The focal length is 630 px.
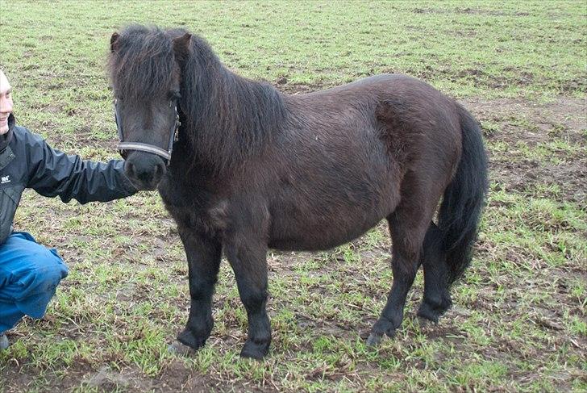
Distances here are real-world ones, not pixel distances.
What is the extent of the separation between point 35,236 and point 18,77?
5145 millimetres

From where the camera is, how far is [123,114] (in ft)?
8.87

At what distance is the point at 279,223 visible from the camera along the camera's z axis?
10.8ft

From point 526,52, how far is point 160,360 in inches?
411

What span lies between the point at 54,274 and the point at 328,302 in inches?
65.8

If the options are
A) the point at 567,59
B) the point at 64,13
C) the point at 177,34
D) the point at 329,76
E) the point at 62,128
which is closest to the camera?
the point at 177,34

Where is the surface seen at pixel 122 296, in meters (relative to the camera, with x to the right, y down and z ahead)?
(-1.06, 0.62, 3.93)

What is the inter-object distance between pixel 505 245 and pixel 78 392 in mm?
3101

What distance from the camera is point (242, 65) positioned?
32.9 ft

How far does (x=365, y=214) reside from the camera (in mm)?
3479

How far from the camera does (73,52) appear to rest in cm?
1071

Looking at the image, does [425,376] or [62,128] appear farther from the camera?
[62,128]

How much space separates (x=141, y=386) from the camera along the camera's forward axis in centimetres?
307

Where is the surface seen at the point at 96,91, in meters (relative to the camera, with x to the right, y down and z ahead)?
(-2.58, -1.37, 8.30)

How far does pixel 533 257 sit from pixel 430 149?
150 cm

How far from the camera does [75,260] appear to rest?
438 cm

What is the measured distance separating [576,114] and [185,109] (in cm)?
641

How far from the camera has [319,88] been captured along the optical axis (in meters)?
8.70

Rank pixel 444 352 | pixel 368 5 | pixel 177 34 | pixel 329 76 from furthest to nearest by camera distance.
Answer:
pixel 368 5 > pixel 329 76 > pixel 444 352 > pixel 177 34

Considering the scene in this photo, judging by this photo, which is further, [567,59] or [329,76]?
[567,59]

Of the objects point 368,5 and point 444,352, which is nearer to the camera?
point 444,352

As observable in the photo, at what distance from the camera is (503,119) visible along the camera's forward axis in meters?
7.40

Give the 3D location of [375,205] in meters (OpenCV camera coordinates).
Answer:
(0.45, 0.05, 3.47)
